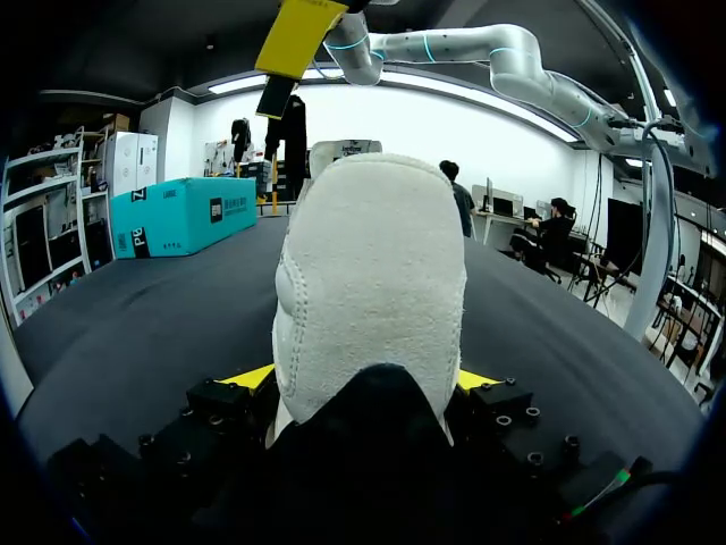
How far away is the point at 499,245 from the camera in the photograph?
11.362ft

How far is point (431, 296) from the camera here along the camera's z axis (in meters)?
0.069

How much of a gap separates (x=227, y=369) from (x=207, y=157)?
12.760ft

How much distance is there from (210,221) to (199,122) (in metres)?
3.842

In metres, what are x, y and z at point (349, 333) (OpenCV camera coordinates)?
(-0.003, 0.016, 0.068)

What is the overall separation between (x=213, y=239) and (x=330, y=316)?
536mm

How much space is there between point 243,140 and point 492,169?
11.121 feet

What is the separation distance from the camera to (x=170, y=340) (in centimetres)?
15.4

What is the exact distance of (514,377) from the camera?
136 mm

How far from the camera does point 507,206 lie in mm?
2911

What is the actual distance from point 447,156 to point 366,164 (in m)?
3.519

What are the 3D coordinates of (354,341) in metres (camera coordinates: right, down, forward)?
(-0.002, 0.018, 0.067)

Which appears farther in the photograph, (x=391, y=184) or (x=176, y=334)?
(x=176, y=334)

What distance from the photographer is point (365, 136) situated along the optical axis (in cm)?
281.7

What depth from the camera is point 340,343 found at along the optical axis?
2.66 inches

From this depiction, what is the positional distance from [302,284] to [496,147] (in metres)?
3.980

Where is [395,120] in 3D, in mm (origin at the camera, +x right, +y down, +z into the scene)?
(469, -2140, 2737)

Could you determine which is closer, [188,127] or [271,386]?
[271,386]

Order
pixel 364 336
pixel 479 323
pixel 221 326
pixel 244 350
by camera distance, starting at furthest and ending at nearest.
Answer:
pixel 479 323, pixel 221 326, pixel 244 350, pixel 364 336

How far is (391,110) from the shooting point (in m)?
2.682

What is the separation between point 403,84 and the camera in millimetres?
2391

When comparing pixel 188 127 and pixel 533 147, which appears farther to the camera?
pixel 533 147

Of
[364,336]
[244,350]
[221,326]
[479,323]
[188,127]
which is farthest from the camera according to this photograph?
[188,127]
